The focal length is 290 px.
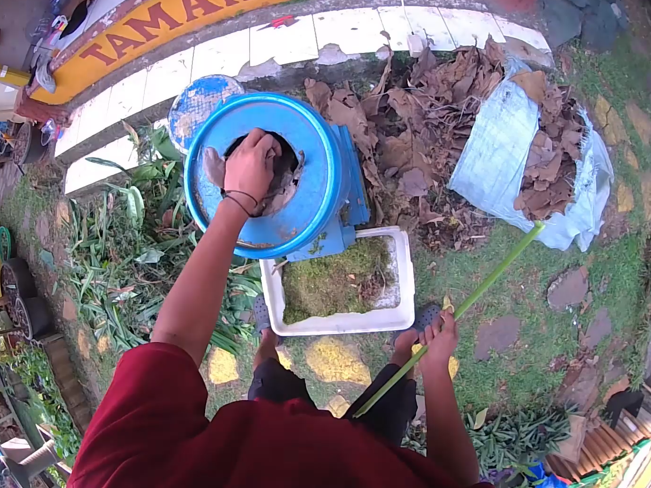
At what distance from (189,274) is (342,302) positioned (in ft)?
3.34

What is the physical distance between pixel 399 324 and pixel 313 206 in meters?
0.84

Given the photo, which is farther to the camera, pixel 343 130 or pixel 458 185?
pixel 458 185

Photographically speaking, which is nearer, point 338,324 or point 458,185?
point 458,185

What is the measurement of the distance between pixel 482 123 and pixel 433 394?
2.528 ft

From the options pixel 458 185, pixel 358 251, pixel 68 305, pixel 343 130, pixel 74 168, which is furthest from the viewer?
pixel 68 305

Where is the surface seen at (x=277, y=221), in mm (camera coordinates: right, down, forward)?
(-87, -40, 522)

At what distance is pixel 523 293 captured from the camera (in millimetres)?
1194

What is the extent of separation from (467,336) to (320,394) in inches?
32.81

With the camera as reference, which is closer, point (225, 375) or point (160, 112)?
point (160, 112)

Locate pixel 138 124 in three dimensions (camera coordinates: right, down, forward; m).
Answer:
(-1.017, -0.682, 1.265)

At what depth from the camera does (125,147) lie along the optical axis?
1.33 m

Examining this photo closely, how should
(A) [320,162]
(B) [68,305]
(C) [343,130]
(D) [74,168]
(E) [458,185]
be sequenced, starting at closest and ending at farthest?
1. (A) [320,162]
2. (C) [343,130]
3. (E) [458,185]
4. (D) [74,168]
5. (B) [68,305]

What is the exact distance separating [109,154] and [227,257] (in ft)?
5.20

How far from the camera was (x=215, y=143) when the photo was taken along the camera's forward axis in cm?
51.2

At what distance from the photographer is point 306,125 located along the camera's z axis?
0.47 m

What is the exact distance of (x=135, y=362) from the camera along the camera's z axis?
0.823 feet

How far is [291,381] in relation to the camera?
0.90 m

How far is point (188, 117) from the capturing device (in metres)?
0.90

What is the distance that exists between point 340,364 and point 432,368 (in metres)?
0.97

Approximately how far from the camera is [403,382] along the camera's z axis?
32.10 inches

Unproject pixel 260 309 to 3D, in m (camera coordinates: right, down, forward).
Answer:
(-0.314, 0.320, 1.363)

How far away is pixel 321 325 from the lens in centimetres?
127.1
